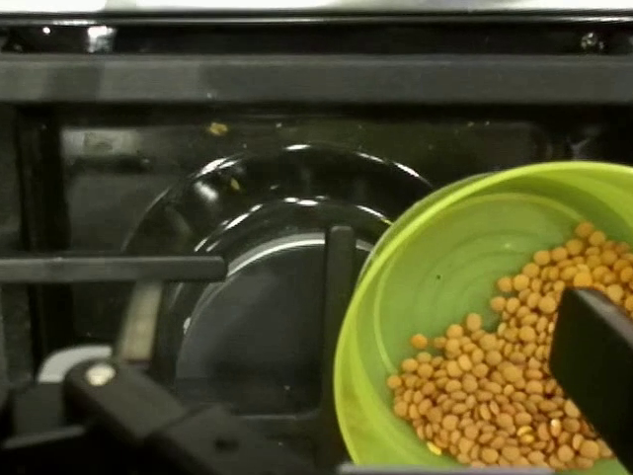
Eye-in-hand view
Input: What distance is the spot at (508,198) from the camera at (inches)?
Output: 9.2 in
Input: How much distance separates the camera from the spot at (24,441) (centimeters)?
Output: 10.5 cm
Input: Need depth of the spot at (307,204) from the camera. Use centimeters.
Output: 29.2 cm
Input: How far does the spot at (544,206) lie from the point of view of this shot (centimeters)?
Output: 23.6 cm
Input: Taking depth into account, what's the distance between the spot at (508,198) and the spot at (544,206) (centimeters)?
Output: 1.2 cm
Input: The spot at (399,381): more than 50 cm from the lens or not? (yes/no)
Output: No
